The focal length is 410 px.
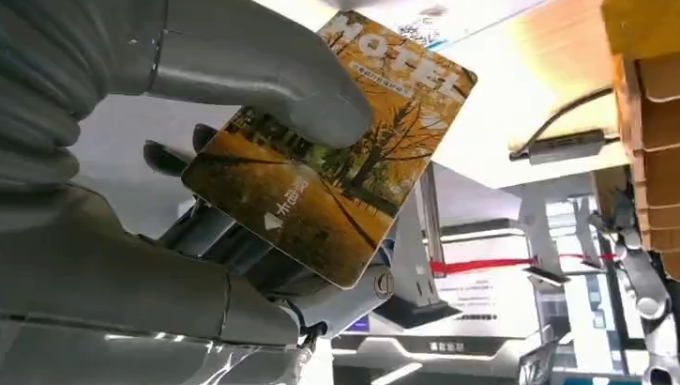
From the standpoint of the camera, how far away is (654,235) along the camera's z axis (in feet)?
0.765

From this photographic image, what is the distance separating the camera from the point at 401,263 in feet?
4.501

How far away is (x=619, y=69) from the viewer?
15.8 cm

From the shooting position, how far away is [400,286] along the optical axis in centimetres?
134.3

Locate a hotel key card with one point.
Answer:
(335, 169)

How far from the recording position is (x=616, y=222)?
1661mm
